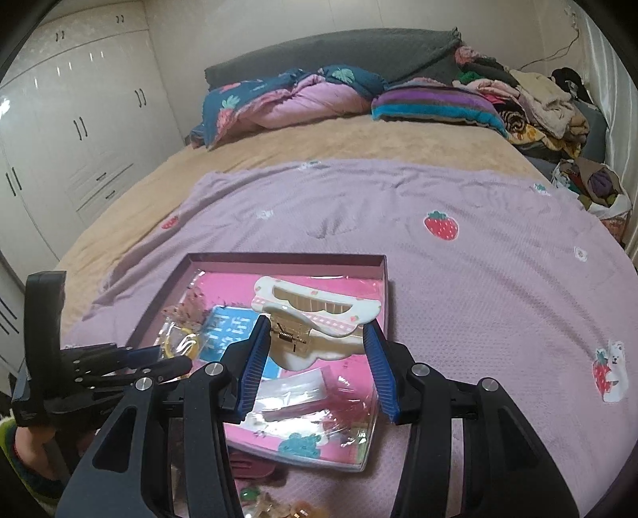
Q: Which is nearer to the camera, would you say: the lilac strawberry-print blanket at (458, 259) or the spot at pixel (160, 120)?
A: lilac strawberry-print blanket at (458, 259)
Q: What distance separates the spot at pixel (287, 107) from the camera in centimetres?
A: 102.8
Q: depth of the spot at pixel (319, 184)
Give it in centimetres.
A: 50.3
Q: Where along the depth axis is the spot at pixel (173, 127), counting from the camera in centimetres?
A: 215.8
Q: Does the spot at pixel (237, 79) sit beyond the 400 centimeters mark from the camera? Answer yes or no.
A: No.
Q: Estimate how far from the lens the spot at pixel (207, 325) is. Give it in centimetres.
A: 28.8
Q: Could you check if the spot at pixel (361, 118) is closer to the camera than 50 centimeters? Answer yes or no.
A: No.
Q: What's the distance between the lilac strawberry-print blanket at (458, 259) and the spot at pixel (361, 118) in centimetres?
A: 98.2
